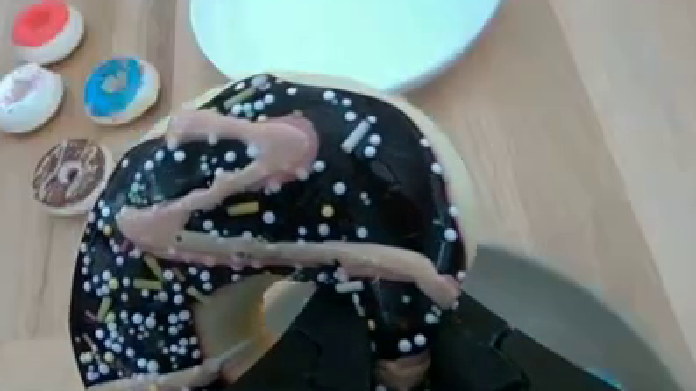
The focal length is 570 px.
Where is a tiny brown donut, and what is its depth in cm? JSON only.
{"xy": [74, 163], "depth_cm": 32.4}
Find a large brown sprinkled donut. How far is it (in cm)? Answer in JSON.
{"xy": [297, 179], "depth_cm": 8.5}
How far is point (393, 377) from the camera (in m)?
0.080
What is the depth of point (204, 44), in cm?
33.4
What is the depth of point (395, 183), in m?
0.083
